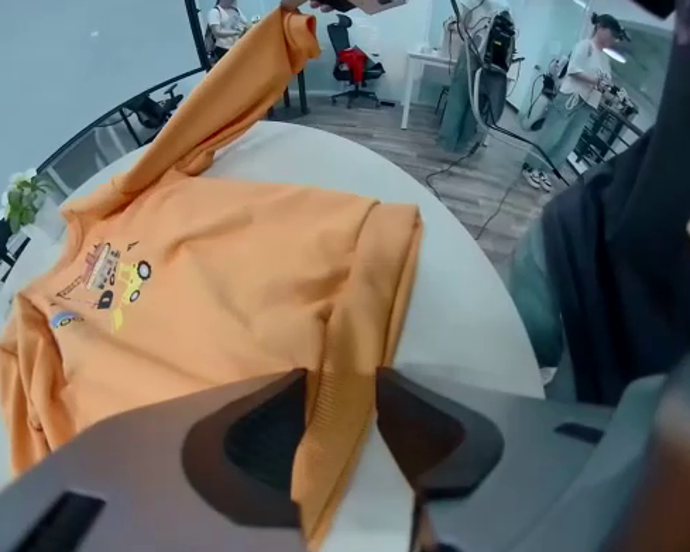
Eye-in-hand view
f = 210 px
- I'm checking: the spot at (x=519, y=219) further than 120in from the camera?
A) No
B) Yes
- A
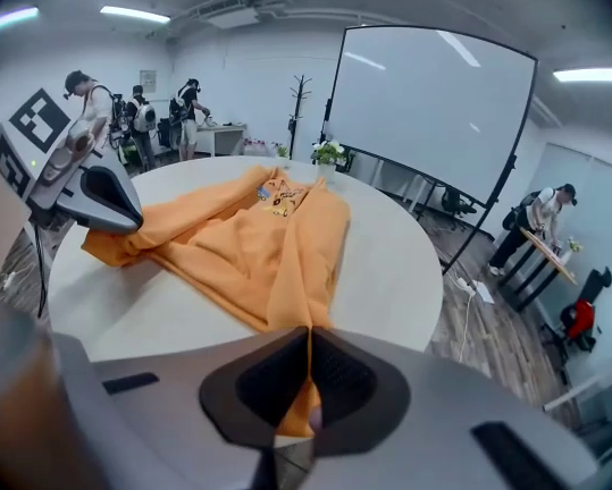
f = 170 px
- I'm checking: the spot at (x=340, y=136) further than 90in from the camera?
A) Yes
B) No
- B
